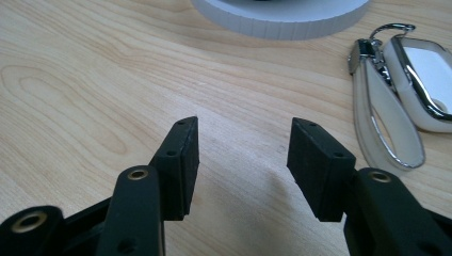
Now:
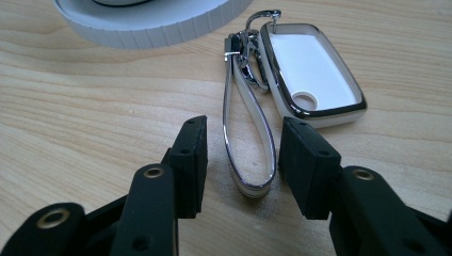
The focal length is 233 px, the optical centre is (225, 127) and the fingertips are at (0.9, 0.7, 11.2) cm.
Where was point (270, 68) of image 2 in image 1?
[403, 73]
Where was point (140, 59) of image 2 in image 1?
[266, 47]
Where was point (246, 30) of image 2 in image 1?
[371, 38]
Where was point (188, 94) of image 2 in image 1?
[315, 84]
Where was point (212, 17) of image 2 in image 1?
[337, 22]
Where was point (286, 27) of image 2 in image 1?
[411, 41]
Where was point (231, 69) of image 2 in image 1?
[365, 69]
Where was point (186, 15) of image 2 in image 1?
[316, 16]
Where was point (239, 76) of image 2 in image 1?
[375, 75]
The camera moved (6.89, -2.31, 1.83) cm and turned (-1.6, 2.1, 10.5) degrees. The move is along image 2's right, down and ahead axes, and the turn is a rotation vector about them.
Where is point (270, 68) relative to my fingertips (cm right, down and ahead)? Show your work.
Match in image 1: (403, 73)
Lens distortion: small
Without the rotation = (403, 73) rotated by (1.6, -2.1, -10.5) degrees = (378, 37)
Disparity in x = 378 - 270 = 108 px
Pixels from centre = 378 - 225 = 153 px
Depth = (focal length × move right - pixels from centre × move ahead) / disparity = (233 × 6.89 - 153 × 1.83) / 108 = (1605.37 - 279.99) / 108 = 1325.38 / 108 = 12.3 cm
Right of the camera = (x - centre x) × depth / focal length = (270 - 225) × 12.3 / 233 = 2.4 cm
Down from the camera = (y - centre y) × depth / focal length = (68 - 127) × 12.3 / 233 = -3.1 cm
From the fingertips = (right, down, depth) - fingertips = (2.4, -3.1, 12.3) - (0.9, 0.7, 11.2) = (1.5, -3.8, 1.1) cm
Between the fingers? no
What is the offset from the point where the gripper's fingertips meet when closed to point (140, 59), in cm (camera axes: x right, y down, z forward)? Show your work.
Match in image 1: (266, 47)
Lens distortion: small
Without the rotation = (266, 47) rotated by (1.6, -2.1, -10.5) degrees = (242, 35)
Disparity in x = 242 - 140 = 102 px
Pixels from centre = 242 - 225 = 17 px
Depth = (focal length × move right - pixels from centre × move ahead) / disparity = (233 × 6.89 - 17 × 1.83) / 102 = (1605.37 - 31.11) / 102 = 1574.26 / 102 = 15.4 cm
Right of the camera = (x - centre x) × depth / focal length = (140 - 225) × 15.4 / 233 = -5.6 cm
Down from the camera = (y - centre y) × depth / focal length = (59 - 127) × 15.4 / 233 = -4.5 cm
From the fingertips = (right, down, depth) - fingertips = (-5.6, -4.5, 15.4) - (0.9, 0.7, 11.2) = (-6.5, -5.2, 4.2) cm
Between the fingers? no
